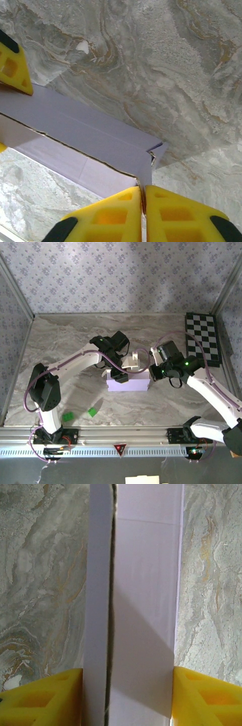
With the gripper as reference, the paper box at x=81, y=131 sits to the left.
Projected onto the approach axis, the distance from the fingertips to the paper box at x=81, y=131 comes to 3.8 cm.
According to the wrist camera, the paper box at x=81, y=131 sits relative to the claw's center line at 1.4 cm up.
